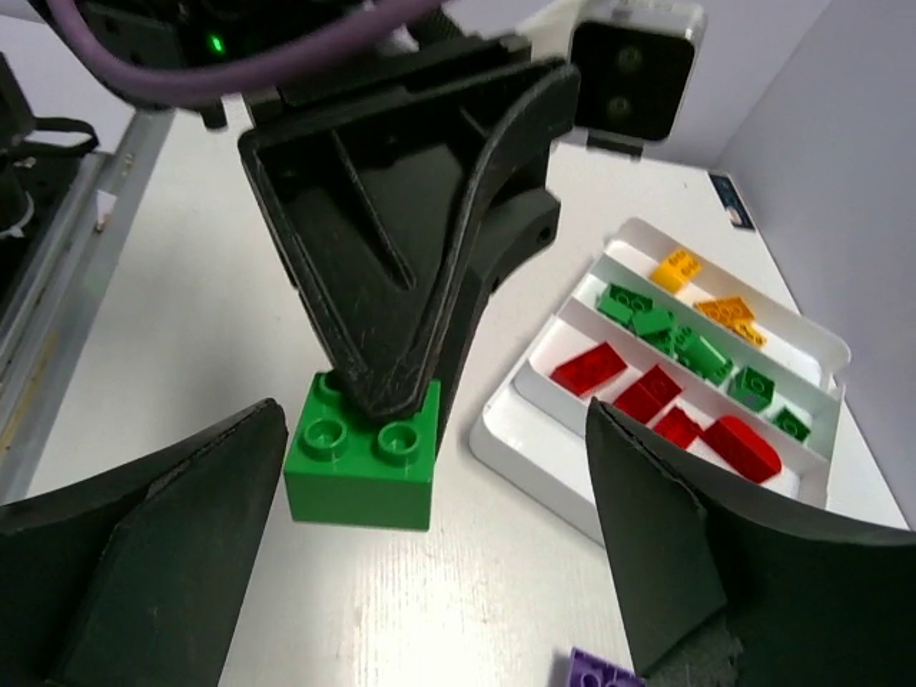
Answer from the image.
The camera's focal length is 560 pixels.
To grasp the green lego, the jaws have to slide left.
